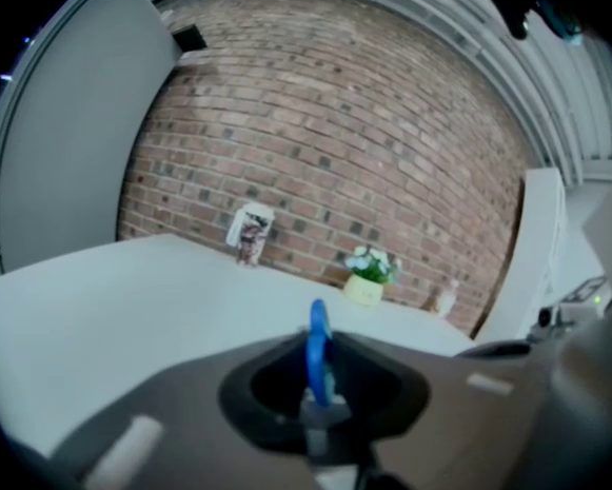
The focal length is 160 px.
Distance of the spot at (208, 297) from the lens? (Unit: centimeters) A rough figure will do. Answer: Around 27 centimeters
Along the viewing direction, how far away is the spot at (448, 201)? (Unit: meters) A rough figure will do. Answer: Around 0.53 meters
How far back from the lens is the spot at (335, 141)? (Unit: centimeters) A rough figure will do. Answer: Around 49 centimeters
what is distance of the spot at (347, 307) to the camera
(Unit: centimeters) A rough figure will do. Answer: Around 42 centimeters
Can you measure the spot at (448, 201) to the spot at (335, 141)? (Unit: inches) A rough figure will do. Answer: Around 21 inches
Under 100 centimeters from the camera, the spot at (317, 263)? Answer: Yes
